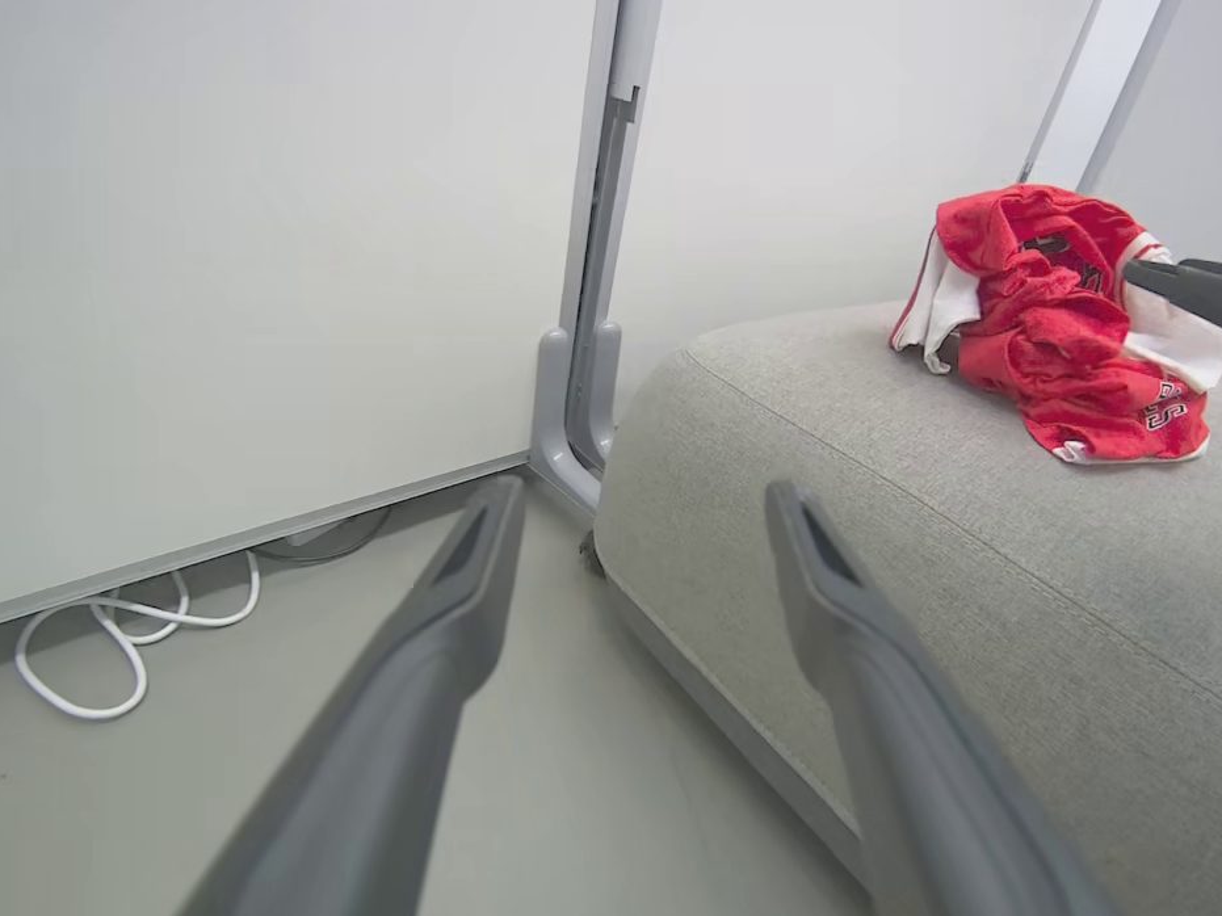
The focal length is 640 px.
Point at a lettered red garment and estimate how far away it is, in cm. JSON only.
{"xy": [1041, 240], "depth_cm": 43.5}
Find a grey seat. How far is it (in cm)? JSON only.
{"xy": [1193, 618], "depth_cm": 30.3}
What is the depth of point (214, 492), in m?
0.566
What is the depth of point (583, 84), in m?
0.613
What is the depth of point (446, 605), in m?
0.078
